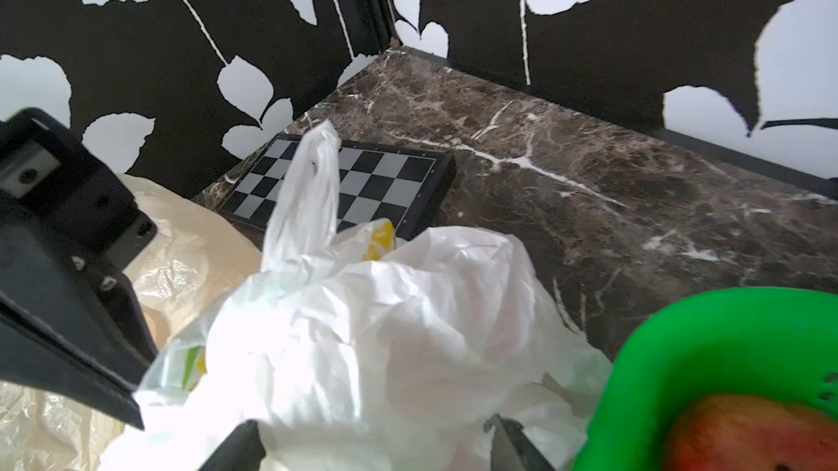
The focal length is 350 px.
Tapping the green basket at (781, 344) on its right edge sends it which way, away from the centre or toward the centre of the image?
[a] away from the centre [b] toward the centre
b
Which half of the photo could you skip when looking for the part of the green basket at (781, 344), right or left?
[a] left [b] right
a
